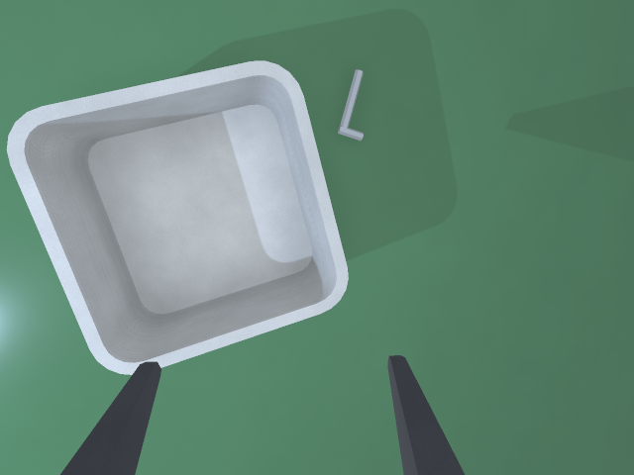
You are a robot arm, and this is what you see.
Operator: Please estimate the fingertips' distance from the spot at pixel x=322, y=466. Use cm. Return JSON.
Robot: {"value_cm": 25.7}
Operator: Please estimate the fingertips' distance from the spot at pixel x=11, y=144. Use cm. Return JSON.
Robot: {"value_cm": 16.1}
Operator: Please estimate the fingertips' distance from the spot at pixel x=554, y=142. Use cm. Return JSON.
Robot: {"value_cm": 32.4}
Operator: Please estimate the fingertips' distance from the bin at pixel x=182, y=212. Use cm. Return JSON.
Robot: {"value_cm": 17.3}
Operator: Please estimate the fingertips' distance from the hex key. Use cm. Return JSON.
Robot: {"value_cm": 20.9}
